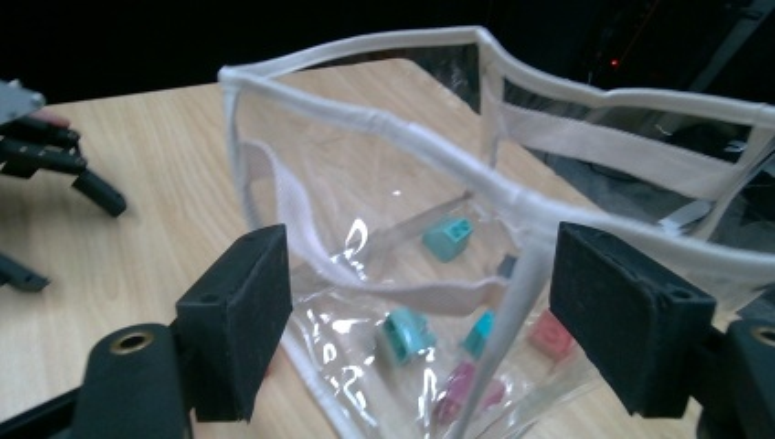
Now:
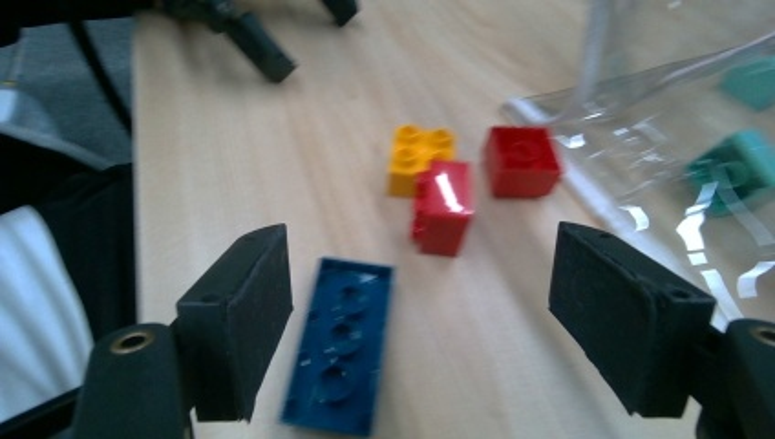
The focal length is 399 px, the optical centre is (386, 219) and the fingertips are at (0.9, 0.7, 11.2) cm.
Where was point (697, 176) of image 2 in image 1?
[385, 334]
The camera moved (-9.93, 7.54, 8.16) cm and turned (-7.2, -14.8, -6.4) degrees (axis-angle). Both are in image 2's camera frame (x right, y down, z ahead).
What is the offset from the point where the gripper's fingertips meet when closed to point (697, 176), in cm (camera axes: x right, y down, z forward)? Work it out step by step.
Match in image 1: (385, 334)
Lens distortion: small
Without the rotation = (385, 334) rotated by (7.2, 14.8, 6.4) degrees = (479, 289)
Shift in x = 479 − 697 = -218 px
Pixels from centre = 479 − 386 = 93 px
Depth = (focal length × move right − pixels from centre × move ahead) / shift = (399 × (-9.93) − 93 × 8.16) / (-218) = (-3962.07 − 758.88) / (-218) = -4720.95 / (-218) = 21.7 cm
Right of the camera ≈ 17.1 cm
Down from the camera ≈ -2.4 cm
Offset = (right, down, depth) − fingertips = (17.1, -2.4, 21.7) − (0.9, 0.7, 11.2) = (16.2, -3.1, 10.5) cm
Between the fingers? no
